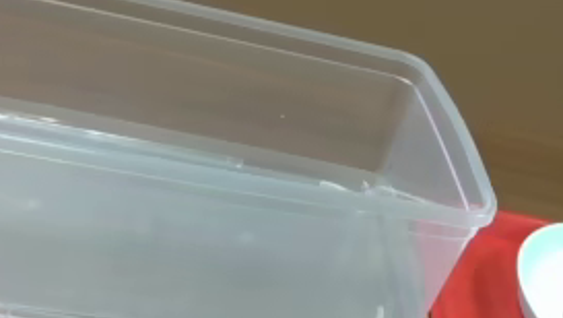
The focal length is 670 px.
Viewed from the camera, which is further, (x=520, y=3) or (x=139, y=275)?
(x=520, y=3)

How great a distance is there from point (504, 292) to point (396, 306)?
0.114m

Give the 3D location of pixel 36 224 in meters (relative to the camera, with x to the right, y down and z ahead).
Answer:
(-0.099, 0.026, 0.285)

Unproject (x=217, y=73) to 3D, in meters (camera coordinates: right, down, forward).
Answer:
(-0.039, -0.054, 0.434)

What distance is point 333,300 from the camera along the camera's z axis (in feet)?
1.045

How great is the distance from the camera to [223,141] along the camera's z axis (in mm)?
459

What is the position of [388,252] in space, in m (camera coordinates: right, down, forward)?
(0.048, 0.042, 0.294)

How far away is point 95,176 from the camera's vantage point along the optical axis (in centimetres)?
26.8

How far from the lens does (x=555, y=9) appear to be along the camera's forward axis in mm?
582

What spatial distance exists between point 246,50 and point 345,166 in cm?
10.8

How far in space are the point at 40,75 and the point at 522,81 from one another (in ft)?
1.380

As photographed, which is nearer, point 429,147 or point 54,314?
point 54,314

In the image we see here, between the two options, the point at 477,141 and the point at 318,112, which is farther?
the point at 477,141

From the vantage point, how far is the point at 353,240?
288 millimetres

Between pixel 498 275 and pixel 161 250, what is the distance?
0.228 meters

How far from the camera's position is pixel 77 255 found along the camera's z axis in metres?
0.295

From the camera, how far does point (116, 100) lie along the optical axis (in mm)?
444

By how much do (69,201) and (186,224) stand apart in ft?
0.152

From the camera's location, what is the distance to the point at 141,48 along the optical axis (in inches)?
16.77

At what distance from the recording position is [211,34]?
1.378 feet

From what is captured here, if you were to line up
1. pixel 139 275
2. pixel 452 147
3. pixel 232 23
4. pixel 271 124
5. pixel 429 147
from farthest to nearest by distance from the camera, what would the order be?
pixel 271 124 > pixel 232 23 > pixel 429 147 > pixel 452 147 > pixel 139 275

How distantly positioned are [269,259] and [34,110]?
229 mm

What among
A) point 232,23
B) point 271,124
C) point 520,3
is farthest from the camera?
point 520,3
